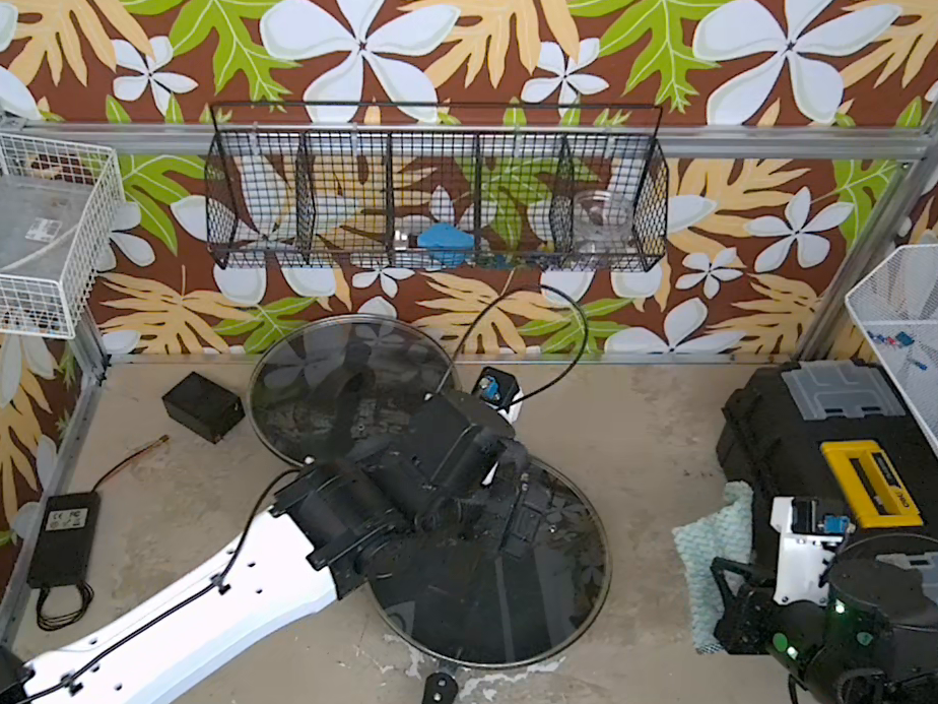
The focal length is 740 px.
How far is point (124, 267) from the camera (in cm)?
112.8
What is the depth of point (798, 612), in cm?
61.3
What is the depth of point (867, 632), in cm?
51.7
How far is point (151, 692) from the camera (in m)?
0.424
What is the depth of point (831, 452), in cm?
89.1
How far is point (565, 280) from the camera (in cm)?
115.7
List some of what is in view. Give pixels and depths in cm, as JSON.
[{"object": "glass lid with steel rim", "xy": [454, 592], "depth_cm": 77.7}, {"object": "black power adapter brick", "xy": [62, 553], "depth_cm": 98.5}, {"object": "red black adapter cable", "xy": [47, 625], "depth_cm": 92.7}, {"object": "small black battery box", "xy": [200, 404], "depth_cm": 113.1}, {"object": "blue object in basket", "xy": [444, 241], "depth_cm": 95.9}, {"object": "glass lid on back pan", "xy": [334, 394], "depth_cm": 95.4}]
